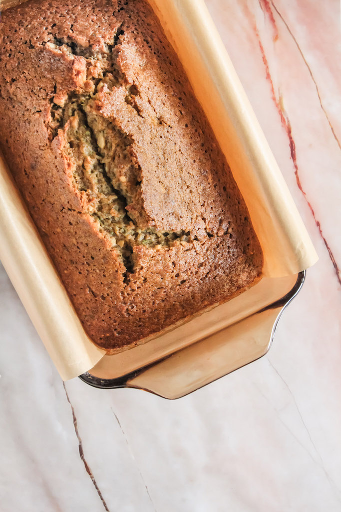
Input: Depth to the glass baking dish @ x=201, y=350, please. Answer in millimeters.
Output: about 315 mm
